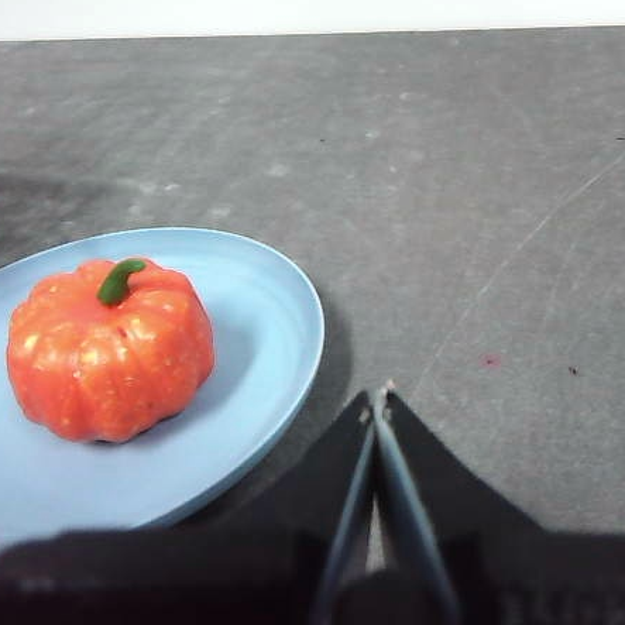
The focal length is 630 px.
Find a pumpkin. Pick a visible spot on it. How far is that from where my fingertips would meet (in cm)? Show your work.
Where the fingertips would meet: at (376, 407), depth ≈ 13.4 cm
Pumpkin: at (109, 349), depth ≈ 23.7 cm
Forward = object depth - fingertip depth = 23.7 - 13.4 = 10.3 cm
Right of the fingertips ≈ -9.9 cm
Down from the fingertips ≈ -0.2 cm
Straight-line distance = √(forward² + right² + down²) = √(10.3² + (-9.9)² + (-0.2)²) = 14.3 cm
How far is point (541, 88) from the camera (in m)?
0.561
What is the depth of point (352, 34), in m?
0.726
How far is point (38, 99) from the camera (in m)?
0.616
